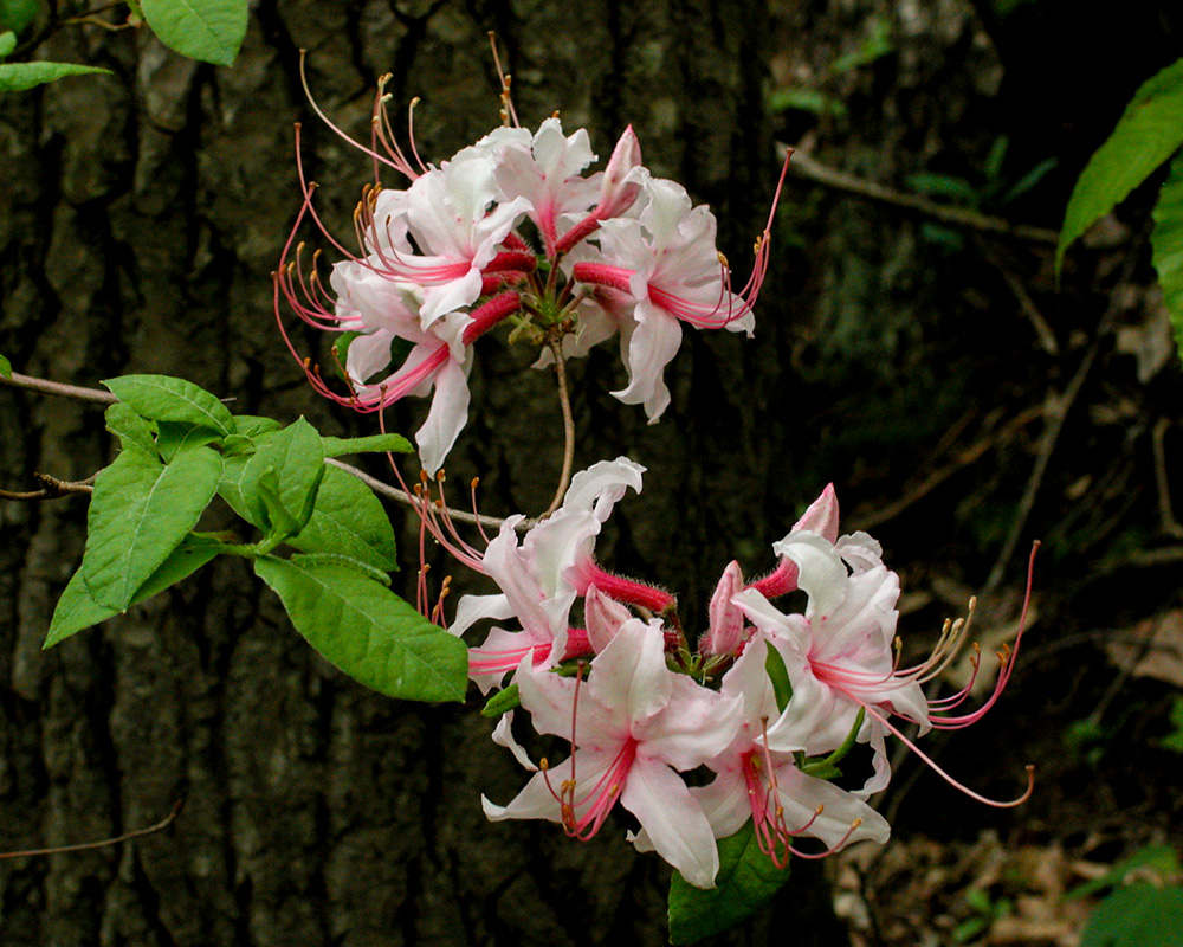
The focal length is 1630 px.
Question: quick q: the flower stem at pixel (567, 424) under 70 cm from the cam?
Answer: yep

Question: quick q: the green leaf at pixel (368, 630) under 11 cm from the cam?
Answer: nope

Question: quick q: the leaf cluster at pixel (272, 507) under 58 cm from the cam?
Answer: yep

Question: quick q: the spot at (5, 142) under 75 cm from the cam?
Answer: yep

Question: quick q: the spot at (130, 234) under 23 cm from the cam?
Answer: nope

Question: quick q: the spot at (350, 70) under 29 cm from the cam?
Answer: nope

